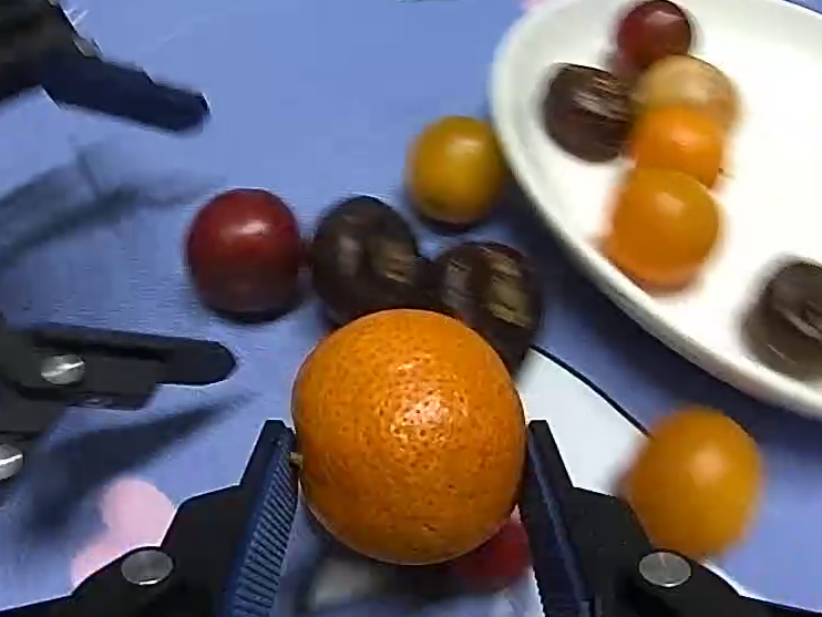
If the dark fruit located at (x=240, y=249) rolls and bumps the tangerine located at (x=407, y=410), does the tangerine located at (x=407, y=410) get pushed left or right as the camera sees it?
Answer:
right
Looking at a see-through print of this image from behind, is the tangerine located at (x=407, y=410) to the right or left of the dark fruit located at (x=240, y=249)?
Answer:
left
